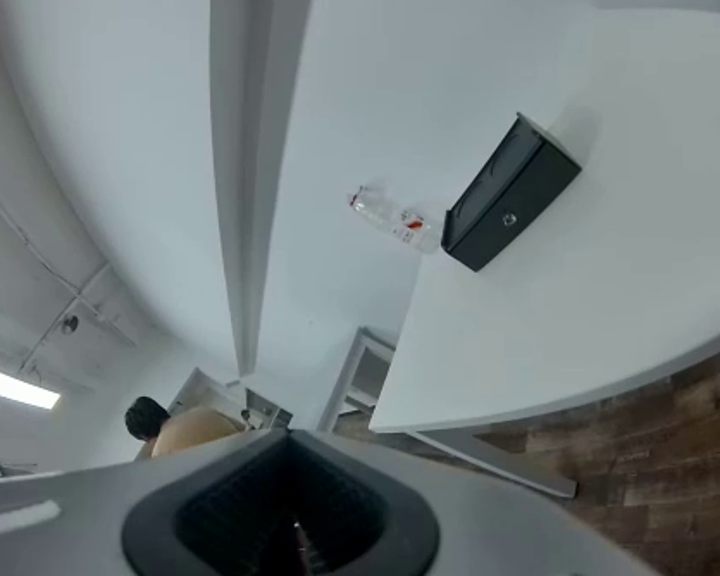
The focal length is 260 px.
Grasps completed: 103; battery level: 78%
Out of the spot at pixel (321, 88) and the spot at pixel (279, 230), which is closer in? Return JSON.
=> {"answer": "spot at pixel (321, 88)"}
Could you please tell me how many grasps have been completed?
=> 103 grasps have been completed.
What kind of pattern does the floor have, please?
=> Brown wood-plank pattern
Camera distance of the spot at pixel (390, 276) in cm? Return JSON.
=> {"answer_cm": 101.3}
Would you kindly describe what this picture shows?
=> A tilted view of a room shows a black box and a clear plastic bottle by a white table, with a person in the background and part of the gripper at the bottom edge.
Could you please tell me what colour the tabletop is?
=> The tabletop is white.
the depth at the box seen at (510, 194) in cm? Return JSON.
=> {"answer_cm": 36.0}
